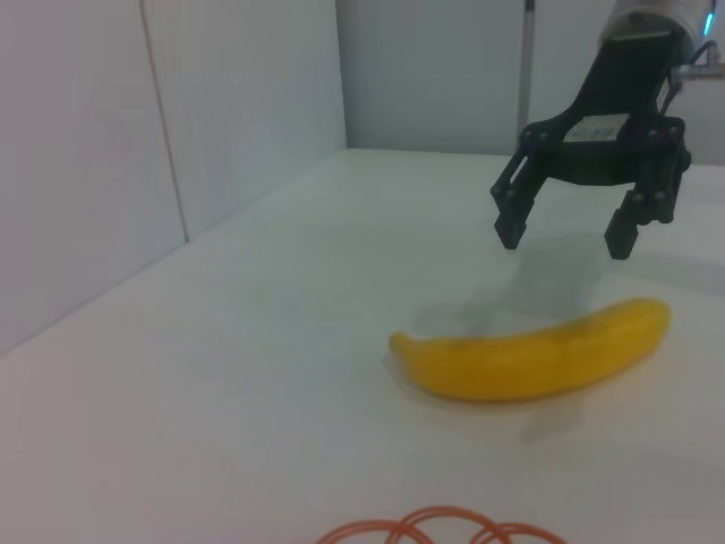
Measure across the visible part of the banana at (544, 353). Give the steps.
Physical size ≈ 15.9 cm
Endpoints: (407, 373), (663, 337)
Size in the image = √((663 − 407)² + (373 − 337)²) = 259 px
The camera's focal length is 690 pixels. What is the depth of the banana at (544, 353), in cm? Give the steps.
Distance from the camera = focal length × physical size / size in the image = 690 × 15.9 / 259 = 42.4 cm
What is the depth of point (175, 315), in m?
0.525
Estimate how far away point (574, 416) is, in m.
0.383
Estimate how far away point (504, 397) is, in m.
0.395
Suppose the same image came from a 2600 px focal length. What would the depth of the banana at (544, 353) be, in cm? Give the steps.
Distance from the camera = focal length × physical size / size in the image = 2600 × 15.9 / 259 = 159.6 cm
